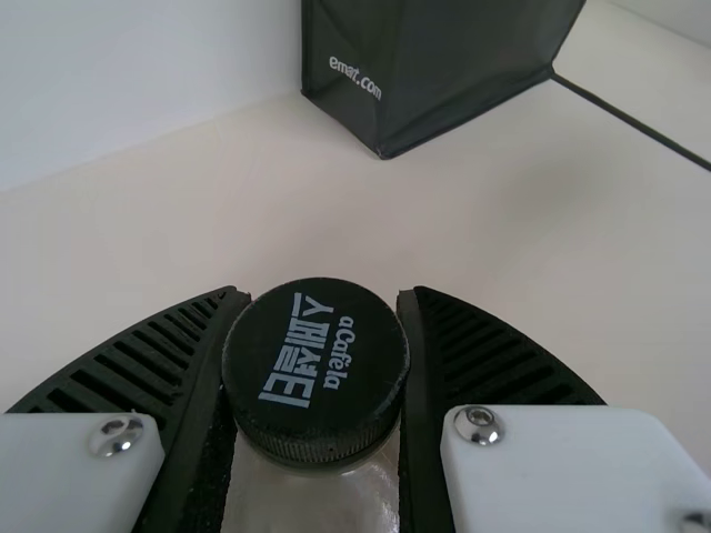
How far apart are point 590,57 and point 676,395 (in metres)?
0.47

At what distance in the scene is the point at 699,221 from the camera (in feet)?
1.30

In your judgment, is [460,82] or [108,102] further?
[460,82]

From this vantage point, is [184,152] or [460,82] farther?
[460,82]

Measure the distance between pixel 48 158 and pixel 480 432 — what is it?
389 mm

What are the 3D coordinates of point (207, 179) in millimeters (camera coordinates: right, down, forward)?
(-124, -68, 363)

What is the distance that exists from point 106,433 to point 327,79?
0.40m

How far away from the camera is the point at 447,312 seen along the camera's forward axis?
109 millimetres

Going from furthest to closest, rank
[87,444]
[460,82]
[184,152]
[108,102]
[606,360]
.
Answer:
[460,82] > [184,152] > [108,102] > [606,360] > [87,444]

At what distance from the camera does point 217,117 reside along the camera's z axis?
0.41 m

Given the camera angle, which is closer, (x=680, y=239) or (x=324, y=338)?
(x=324, y=338)

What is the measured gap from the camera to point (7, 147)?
31.3cm

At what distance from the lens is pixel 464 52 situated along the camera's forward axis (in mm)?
378

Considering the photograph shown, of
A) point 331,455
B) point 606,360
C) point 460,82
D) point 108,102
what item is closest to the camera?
point 331,455

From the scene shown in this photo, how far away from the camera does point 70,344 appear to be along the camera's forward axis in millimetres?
265

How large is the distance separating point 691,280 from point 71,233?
19.12 inches

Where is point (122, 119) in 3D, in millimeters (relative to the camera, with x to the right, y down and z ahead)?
(-192, -116, 355)

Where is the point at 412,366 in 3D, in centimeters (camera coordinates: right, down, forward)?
(1.2, 2.3, 9.2)

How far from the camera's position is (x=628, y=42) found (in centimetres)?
61.2

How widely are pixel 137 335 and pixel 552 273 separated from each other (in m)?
0.32

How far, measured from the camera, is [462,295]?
32.0 centimetres

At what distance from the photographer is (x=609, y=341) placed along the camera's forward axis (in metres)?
0.31

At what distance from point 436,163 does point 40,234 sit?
326 mm
